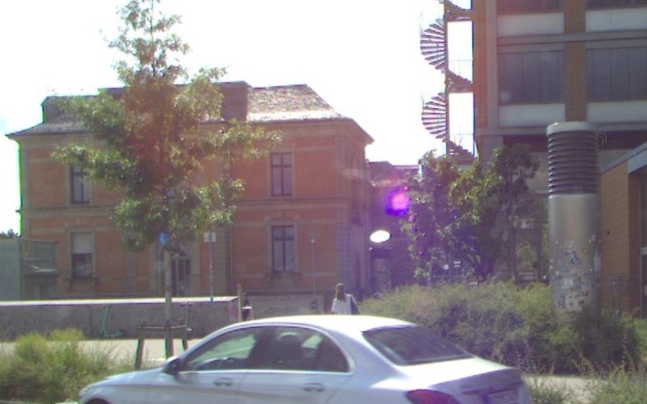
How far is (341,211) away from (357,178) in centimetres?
379

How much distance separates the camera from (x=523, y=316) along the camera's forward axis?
14.4m

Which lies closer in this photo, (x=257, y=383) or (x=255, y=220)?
(x=257, y=383)

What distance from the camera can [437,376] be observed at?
5.68 m

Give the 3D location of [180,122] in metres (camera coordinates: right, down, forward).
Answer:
(-1.99, -1.06, 12.09)

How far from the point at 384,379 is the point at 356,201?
4384 centimetres

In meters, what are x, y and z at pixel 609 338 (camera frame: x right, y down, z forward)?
(4.94, 2.22, 13.25)

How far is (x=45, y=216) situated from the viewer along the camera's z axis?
2005 inches

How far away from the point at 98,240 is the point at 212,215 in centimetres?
3969

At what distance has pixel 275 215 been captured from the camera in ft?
156

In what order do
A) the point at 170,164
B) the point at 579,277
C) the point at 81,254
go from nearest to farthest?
the point at 170,164 → the point at 579,277 → the point at 81,254

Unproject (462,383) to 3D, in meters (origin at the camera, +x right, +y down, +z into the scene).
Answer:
(0.98, 1.24, 5.57)

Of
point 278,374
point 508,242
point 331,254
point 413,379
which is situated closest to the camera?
point 413,379

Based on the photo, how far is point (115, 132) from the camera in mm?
11889

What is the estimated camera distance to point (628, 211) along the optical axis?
74.7 feet

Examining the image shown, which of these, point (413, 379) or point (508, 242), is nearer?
point (413, 379)

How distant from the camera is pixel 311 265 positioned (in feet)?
153

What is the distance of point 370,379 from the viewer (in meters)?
5.92

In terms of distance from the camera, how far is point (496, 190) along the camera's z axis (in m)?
27.7

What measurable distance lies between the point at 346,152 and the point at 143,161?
35040 millimetres

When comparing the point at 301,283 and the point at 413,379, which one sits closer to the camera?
the point at 413,379

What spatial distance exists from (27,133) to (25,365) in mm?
40249

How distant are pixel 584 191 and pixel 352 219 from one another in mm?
33890
